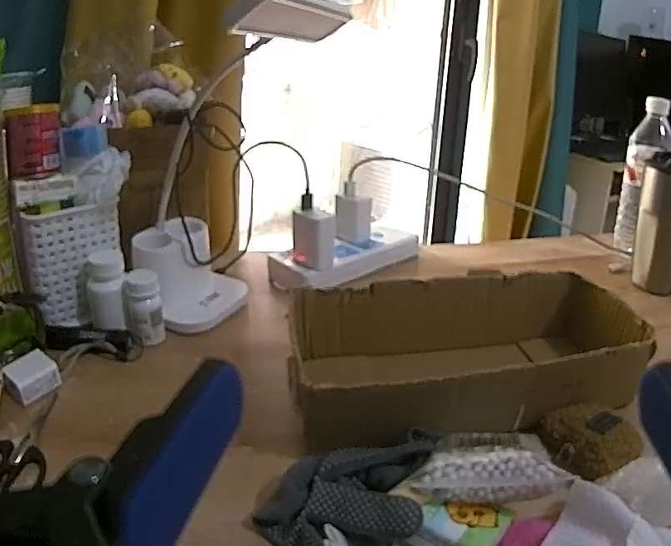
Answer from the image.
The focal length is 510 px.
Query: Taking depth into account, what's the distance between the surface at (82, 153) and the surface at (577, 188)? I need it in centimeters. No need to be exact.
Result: Approx. 135 cm
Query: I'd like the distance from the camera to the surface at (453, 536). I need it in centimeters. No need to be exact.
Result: Approx. 23 cm
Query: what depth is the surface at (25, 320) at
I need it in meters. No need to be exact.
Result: Approx. 0.39 m
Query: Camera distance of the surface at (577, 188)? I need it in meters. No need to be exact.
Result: Approx. 1.37 m
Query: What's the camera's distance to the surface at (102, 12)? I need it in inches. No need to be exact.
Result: Approx. 21 in
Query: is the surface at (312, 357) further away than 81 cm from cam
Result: No
